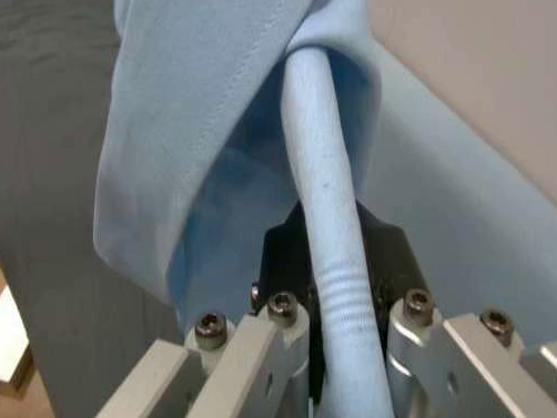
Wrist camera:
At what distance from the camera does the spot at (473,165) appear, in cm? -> around 60.2 centimetres
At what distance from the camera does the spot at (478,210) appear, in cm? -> around 60.1 centimetres
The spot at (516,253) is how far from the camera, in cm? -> around 57.1 centimetres
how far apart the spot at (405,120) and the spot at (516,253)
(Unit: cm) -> around 25.3 centimetres
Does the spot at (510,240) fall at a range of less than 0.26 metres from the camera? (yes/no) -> no
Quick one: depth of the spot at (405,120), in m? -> around 0.661 metres
